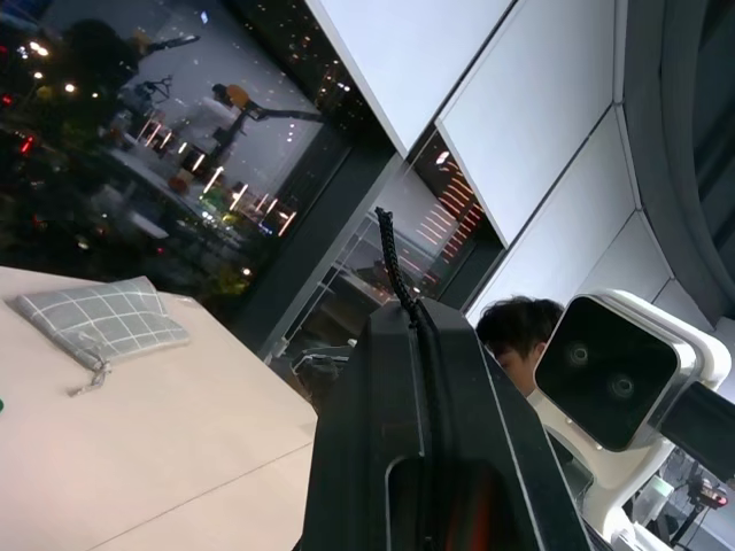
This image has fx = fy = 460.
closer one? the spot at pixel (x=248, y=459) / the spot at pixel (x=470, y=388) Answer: the spot at pixel (x=470, y=388)
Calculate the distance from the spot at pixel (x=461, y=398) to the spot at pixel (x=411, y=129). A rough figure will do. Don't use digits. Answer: one hundred forty-four centimetres
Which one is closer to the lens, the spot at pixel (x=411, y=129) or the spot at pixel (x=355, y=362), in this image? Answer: the spot at pixel (x=355, y=362)
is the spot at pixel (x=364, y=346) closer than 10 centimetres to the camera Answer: yes
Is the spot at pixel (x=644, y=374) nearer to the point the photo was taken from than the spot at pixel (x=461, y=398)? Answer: no
